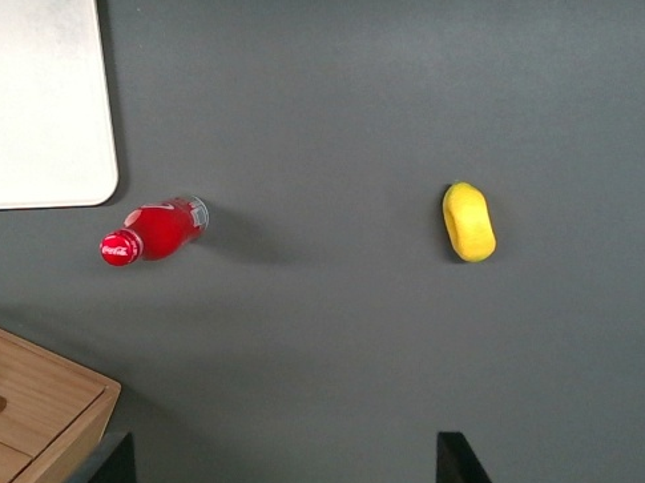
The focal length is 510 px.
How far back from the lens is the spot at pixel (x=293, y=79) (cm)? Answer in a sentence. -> The spot at pixel (x=293, y=79) sits about 55.3 cm away.
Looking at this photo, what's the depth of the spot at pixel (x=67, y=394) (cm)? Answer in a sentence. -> The camera is 55.3 cm from the spot at pixel (x=67, y=394).
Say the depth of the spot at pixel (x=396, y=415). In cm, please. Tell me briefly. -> Looks like 62.1 cm.
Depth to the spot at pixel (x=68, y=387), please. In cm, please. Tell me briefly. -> 56.3 cm, roughly.
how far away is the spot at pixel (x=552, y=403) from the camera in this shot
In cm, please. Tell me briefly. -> 61.7 cm or so.
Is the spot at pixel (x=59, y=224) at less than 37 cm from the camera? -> no
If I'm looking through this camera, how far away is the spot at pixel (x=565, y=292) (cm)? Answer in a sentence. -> It's 59.1 cm away.
